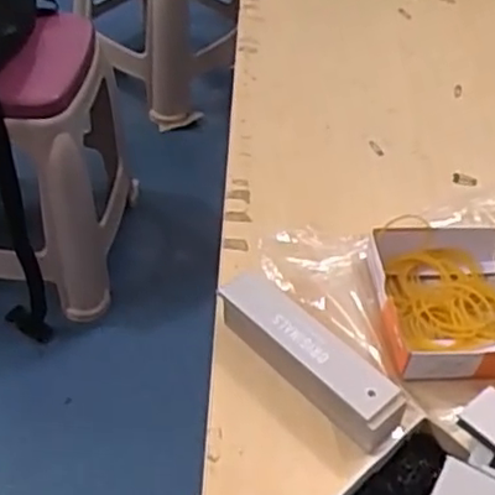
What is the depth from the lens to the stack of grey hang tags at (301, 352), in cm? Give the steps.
Edge pixels: (228, 282), (393, 429)
Real span across the view ≈ 14.1 cm
Span in the image = √((393 − 228)² + (429 − 282)²) = 221 px
Focal length ≈ 750 px
Depth = focal length × real span / span in the image = 750 × 14.1 / 221 = 47.9 cm
